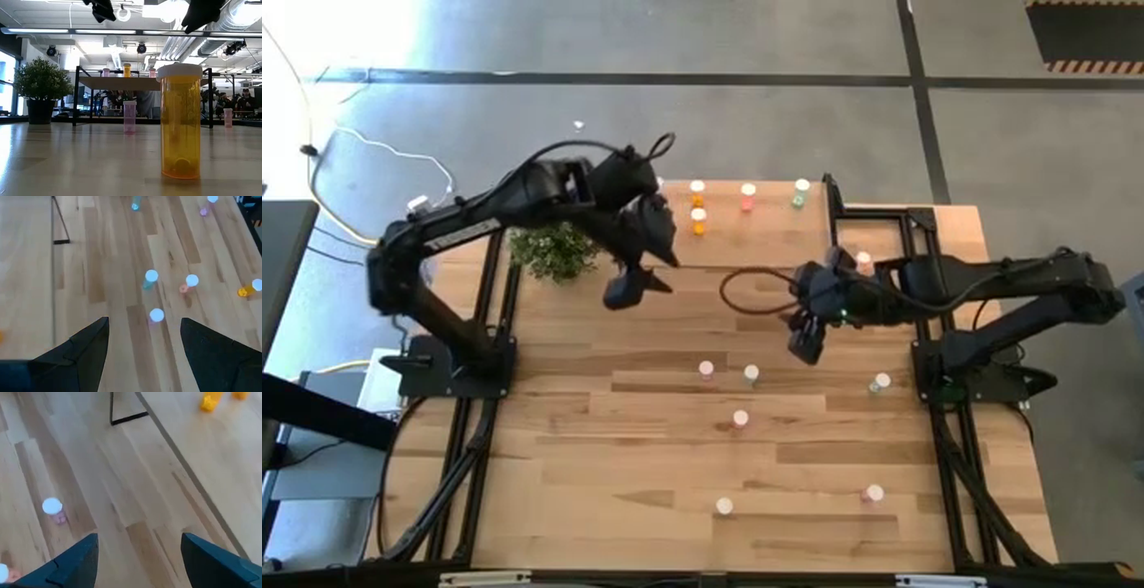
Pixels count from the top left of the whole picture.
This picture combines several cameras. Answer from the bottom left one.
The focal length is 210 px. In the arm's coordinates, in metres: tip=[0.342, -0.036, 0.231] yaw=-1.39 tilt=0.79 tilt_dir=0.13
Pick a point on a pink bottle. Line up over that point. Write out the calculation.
Pink bottle: pixel (54, 508)
Where the gripper would land: (123, 580)
Offset right in the image: about -0.105 m
Offset up in the image: about 0.093 m
Image right, in the arm's axes = (cos(yaw), sin(yaw)) = (cos(-1.39), sin(-1.39)) = (0.180, -0.984)
Image up, in the arm's axes = (-sin(yaw), cos(yaw)) = (0.984, 0.180)
Move = offset right * image right + offset up * image up = -0.105 * (0.180, -0.984) + 0.093 * (0.984, 0.180) = (0.073, 0.120) m
Target = tip + move = (0.342, -0.036) + (0.073, 0.120) = (0.415, 0.084) m
Length of the move = sqrt(0.073^2 + 0.120^2) = 0.140 m
Lined up to begin with (within 0.02 m)? 0.140 >= 0.02, so no
